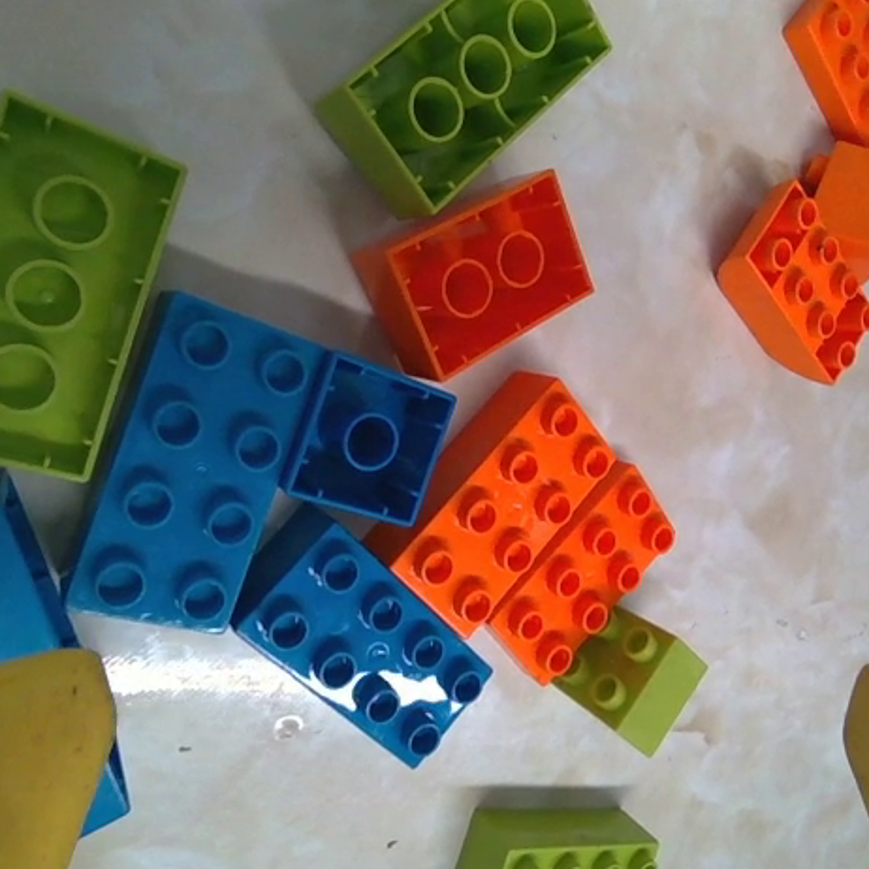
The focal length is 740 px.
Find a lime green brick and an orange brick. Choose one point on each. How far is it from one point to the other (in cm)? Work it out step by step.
Lime green brick: pixel (634, 676), depth ≈ 20.8 cm
Orange brick: pixel (602, 553), depth ≈ 21.2 cm
Offset across the image ≈ 3.5 cm
Depth offset = 21.2 - 20.8 = 0.4 cm
Distance = √(offset across the image² + depth offset²) = √(3.5² + 0.4²) = 3.5 cm
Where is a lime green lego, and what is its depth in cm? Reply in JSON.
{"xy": [49, 271], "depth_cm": 13.4}
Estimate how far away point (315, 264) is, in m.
0.171
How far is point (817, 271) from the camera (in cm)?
23.3
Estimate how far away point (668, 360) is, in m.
0.232
